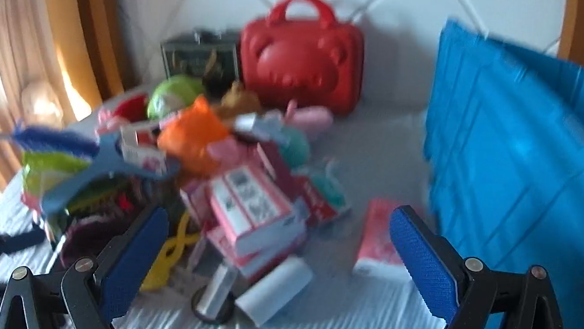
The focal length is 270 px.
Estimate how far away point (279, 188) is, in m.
0.36
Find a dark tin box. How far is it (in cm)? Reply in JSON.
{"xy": [199, 57], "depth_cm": 69.9}
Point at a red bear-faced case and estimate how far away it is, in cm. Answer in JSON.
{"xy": [302, 61], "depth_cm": 57.0}
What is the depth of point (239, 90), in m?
0.57
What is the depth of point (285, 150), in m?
0.44
